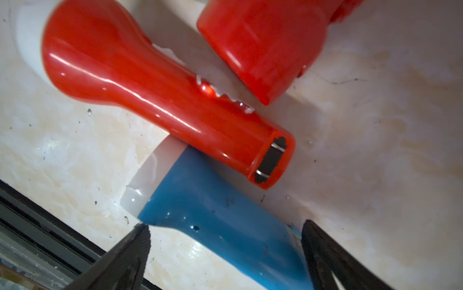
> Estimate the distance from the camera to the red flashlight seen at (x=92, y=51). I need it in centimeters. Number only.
6.1
